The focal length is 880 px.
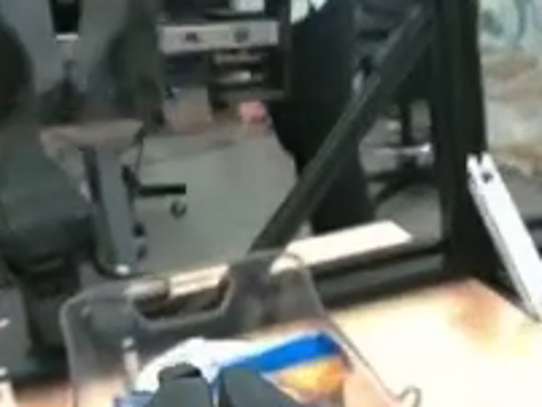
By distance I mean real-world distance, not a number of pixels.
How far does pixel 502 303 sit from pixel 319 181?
0.180 m

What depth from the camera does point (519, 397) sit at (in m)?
0.606

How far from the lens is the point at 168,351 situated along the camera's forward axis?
0.676 m

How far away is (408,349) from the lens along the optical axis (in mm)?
691

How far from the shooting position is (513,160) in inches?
150.39

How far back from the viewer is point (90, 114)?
1.152ft

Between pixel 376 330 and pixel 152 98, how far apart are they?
41.3 cm

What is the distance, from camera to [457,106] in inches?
29.76

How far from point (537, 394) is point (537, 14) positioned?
11.103 ft

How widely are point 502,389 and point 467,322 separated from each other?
0.343 feet

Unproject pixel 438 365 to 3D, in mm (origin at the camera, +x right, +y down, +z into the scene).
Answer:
(119, 120, 662)

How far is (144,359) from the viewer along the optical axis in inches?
26.62

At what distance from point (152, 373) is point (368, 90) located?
0.935 ft

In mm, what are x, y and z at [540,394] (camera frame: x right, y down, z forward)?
(175, 128, 606)

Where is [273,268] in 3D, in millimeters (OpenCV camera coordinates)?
(-1, 48, 654)

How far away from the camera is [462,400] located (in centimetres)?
60.9

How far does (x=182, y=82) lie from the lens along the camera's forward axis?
1.258ft
